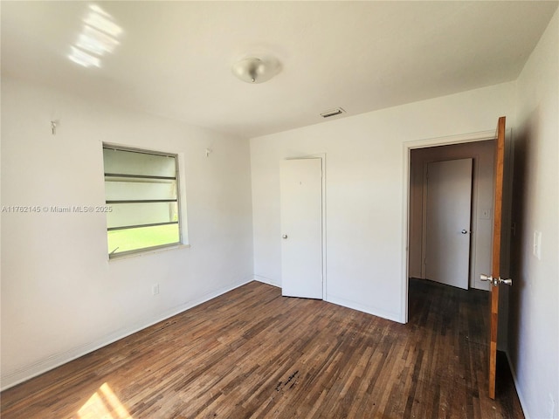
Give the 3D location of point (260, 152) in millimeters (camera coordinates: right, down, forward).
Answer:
(-311, -947, 3834)

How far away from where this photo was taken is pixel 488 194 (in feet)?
11.1

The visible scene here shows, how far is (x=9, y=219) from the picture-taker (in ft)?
5.96

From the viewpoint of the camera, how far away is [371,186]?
2.76 meters

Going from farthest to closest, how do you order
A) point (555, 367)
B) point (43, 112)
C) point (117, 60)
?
point (43, 112)
point (117, 60)
point (555, 367)

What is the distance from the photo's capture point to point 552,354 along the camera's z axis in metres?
1.16

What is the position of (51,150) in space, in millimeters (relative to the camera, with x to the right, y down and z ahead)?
(-1969, -510, 2004)

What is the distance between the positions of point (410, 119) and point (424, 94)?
0.27m

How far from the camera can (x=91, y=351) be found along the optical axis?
2.25 meters

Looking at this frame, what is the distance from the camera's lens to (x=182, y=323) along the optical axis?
2742mm

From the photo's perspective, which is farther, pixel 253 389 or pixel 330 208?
pixel 330 208

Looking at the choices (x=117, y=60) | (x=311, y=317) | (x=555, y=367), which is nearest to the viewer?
(x=555, y=367)

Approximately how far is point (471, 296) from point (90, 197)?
16.0 ft

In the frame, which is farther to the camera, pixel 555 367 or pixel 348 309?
pixel 348 309

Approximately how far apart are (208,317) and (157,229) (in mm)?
1262

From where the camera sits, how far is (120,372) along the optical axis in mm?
1992

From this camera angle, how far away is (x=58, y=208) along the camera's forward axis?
2047mm

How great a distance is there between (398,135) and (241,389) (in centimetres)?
283

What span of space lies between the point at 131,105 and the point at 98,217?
120 cm

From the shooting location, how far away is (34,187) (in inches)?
75.6

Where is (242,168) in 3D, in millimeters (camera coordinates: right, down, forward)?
(-615, -673, 3836)

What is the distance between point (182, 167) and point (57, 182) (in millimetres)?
1243

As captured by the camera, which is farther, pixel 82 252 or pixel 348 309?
pixel 348 309
